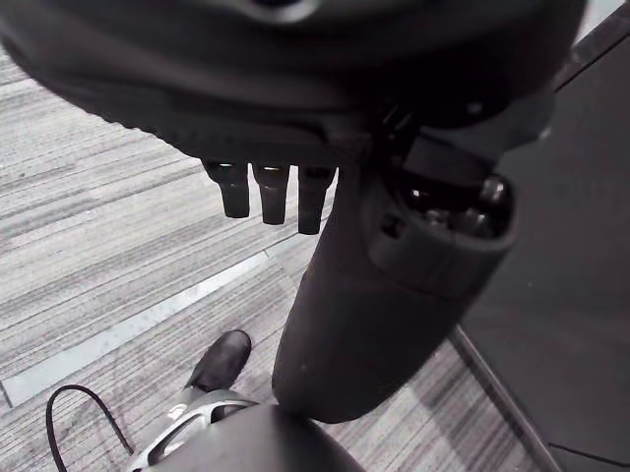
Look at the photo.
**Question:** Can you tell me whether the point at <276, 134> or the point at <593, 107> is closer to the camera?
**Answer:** point at <276, 134>

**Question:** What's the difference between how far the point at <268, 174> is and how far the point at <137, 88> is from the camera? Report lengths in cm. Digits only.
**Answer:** 6.4

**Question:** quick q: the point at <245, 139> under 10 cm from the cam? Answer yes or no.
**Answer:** yes

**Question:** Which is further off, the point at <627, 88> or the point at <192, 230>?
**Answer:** point at <192, 230>

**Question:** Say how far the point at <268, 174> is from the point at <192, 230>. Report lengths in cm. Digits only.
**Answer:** 52.5

